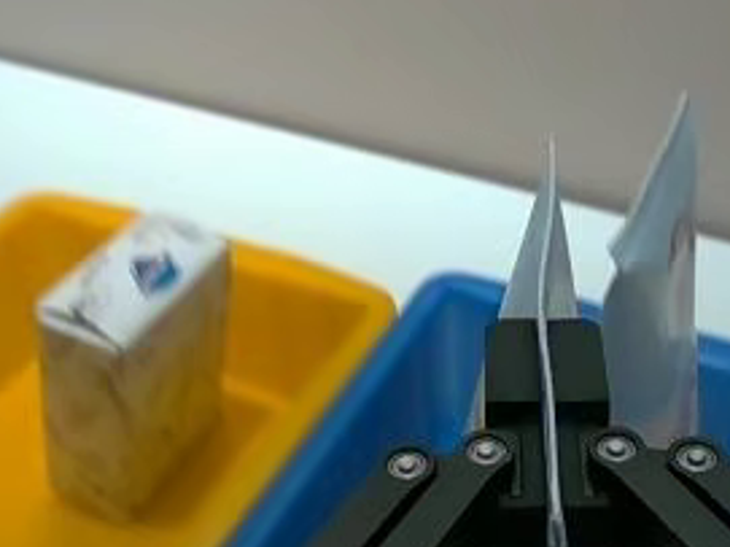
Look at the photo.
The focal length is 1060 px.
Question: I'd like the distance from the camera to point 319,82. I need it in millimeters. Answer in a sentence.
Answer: The estimated depth of point 319,82 from the camera is 589 mm.

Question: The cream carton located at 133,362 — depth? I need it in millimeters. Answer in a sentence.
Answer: The camera is separated from the cream carton located at 133,362 by 338 mm.

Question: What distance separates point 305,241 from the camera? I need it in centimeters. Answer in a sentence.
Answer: The estimated depth of point 305,241 from the camera is 54.3 cm.

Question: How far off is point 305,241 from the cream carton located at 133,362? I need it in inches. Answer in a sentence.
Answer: Point 305,241 lies at a distance from the cream carton located at 133,362 of about 8.4 in.

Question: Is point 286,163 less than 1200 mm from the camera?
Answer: yes

